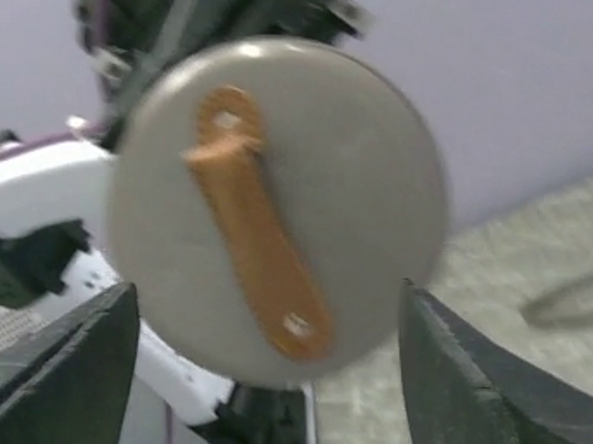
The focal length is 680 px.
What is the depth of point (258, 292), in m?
0.200
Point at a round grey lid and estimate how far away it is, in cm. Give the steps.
Position in the image: (351, 173)
Opposite edges: (180, 351), (365, 66)
Size in the image = √((365 − 180)² + (351 − 66)²) = 340 px
True size ≈ 10.4 cm
Distance from the camera = focal length × true size / size in the image = 680 × 10.4 / 340 = 20.8 cm
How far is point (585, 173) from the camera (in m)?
0.858
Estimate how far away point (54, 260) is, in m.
0.574
